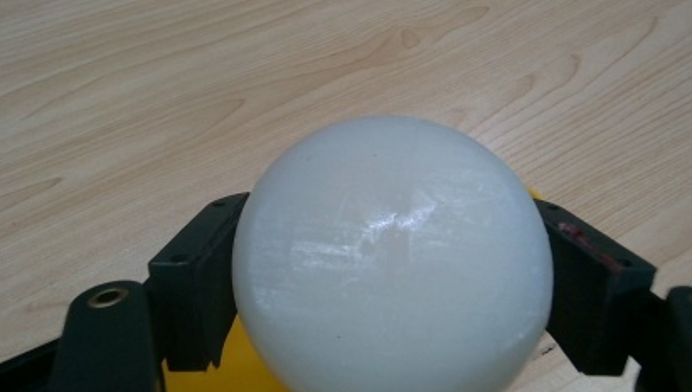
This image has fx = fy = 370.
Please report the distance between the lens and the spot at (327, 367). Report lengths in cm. 6.4 cm
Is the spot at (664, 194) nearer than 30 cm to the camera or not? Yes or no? yes
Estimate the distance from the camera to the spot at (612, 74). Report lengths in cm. 21.0 cm
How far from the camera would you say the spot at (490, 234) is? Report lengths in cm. 7.0 cm
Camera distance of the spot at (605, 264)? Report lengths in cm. 6.7 cm
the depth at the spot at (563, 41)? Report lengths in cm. 22.0 cm
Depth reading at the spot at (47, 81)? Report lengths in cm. 20.3 cm
